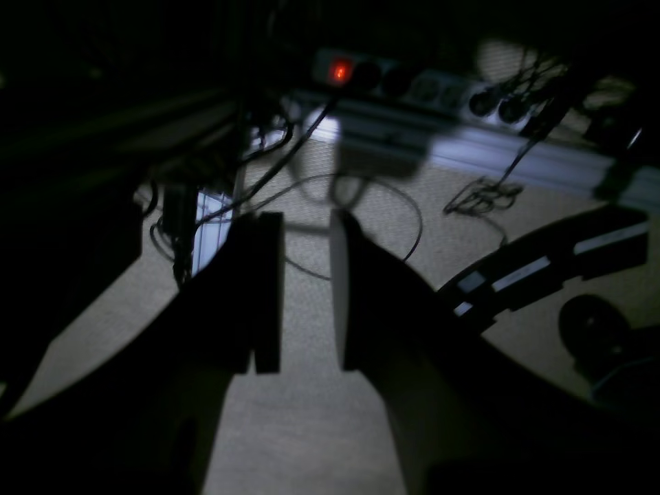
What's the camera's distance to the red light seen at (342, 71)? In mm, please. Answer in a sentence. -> The photo places the red light seen at (342, 71) at a depth of 369mm.
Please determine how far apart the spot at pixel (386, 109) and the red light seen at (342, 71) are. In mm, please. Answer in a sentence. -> The distance of the spot at pixel (386, 109) from the red light seen at (342, 71) is about 57mm.
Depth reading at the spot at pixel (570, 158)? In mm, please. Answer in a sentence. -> The spot at pixel (570, 158) appears at a camera distance of 398mm.
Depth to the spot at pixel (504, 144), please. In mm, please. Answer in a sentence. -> The estimated depth of the spot at pixel (504, 144) from the camera is 395mm.
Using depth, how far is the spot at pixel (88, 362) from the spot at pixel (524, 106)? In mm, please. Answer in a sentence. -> The segment joining the spot at pixel (88, 362) and the spot at pixel (524, 106) has a length of 824mm.
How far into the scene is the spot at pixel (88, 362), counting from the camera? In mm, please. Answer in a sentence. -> The camera sees the spot at pixel (88, 362) at a depth of 704mm.
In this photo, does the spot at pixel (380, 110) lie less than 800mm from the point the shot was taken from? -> yes
